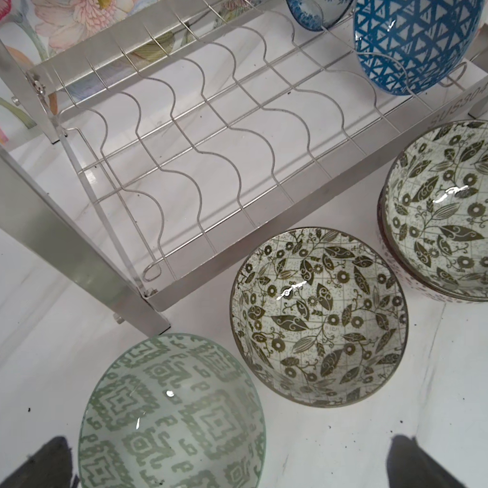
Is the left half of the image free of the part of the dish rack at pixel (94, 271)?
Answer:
no
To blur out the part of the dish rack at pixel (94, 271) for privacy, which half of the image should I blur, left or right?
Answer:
left
